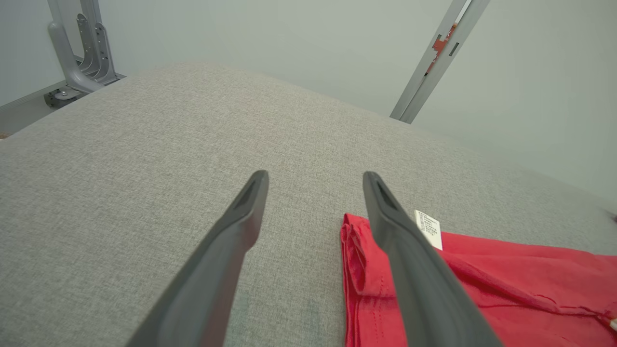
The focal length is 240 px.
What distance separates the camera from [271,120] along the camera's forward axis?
0.309 meters

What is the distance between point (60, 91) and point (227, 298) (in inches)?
40.32

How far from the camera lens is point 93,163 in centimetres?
20.0

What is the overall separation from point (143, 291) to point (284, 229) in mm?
103

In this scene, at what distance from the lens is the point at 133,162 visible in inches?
8.26

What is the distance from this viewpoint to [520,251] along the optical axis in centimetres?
22.8

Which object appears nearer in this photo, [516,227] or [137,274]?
[137,274]

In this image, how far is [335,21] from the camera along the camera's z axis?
616 millimetres

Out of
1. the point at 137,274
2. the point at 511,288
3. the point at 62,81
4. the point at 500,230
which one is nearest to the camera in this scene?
the point at 137,274

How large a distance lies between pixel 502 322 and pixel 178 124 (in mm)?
359

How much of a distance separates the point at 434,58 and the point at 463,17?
0.109m

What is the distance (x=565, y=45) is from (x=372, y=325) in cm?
83.5

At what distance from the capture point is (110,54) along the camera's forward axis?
778 mm

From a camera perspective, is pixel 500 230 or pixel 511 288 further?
pixel 500 230

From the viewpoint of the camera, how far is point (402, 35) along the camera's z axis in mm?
609

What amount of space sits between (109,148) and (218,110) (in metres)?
0.122

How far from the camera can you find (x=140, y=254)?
0.159m

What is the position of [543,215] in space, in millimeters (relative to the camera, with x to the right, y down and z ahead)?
(329, 71, 314)

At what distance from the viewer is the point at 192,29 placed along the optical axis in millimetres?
688

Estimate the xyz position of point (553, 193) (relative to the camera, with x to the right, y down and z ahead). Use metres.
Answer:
(0.426, 0.050, 0.388)

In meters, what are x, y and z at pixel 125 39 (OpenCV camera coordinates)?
(-0.599, -0.412, 0.740)

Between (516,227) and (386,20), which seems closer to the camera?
(516,227)

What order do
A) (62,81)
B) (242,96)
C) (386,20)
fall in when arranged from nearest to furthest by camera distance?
1. (242,96)
2. (386,20)
3. (62,81)
